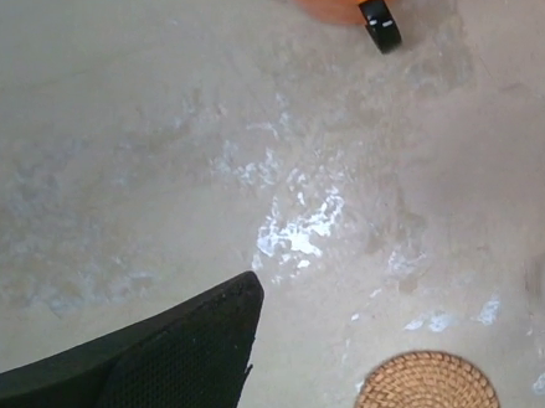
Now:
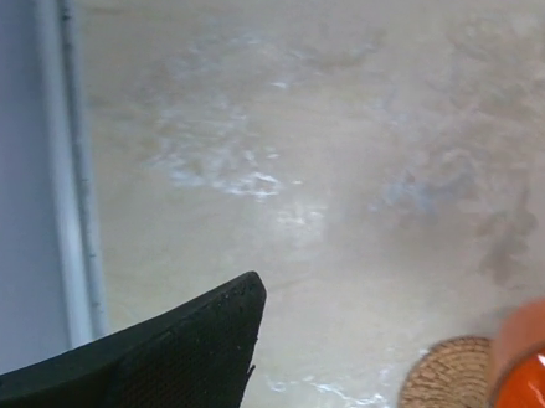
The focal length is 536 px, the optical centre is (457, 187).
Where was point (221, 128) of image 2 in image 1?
[80, 243]
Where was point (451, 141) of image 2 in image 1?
[307, 173]
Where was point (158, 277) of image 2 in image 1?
hidden
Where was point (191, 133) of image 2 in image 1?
[53, 259]
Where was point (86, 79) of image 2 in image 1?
out of view
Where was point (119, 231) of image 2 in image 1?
hidden
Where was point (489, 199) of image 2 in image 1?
[367, 214]
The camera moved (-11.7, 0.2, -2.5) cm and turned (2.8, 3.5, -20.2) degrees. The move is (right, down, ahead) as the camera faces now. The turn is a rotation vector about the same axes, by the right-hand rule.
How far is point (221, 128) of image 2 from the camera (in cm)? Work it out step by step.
Match in image 1: (80, 243)
Lens distortion: too large to triangulate
Estimated depth ≈ 37.1 cm
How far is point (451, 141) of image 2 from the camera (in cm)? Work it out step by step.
Match in image 1: (307, 173)
Lens distortion: small
With the camera's turn undone = (307, 173) rotated by (-2.8, -3.5, 20.2) degrees = (282, 141)
Disparity in x = 282 - 451 = -169 px
Pixels from centre = 282 - 457 = -175 px
Depth = (focal length · move right - pixels from centre · move ahead) / disparity = (536 · (-11.7) - (-175) · (-2.5)) / (-169) = (-6271.2 - 437.5) / (-169) = -6708.7 / (-169) = 39.7 cm
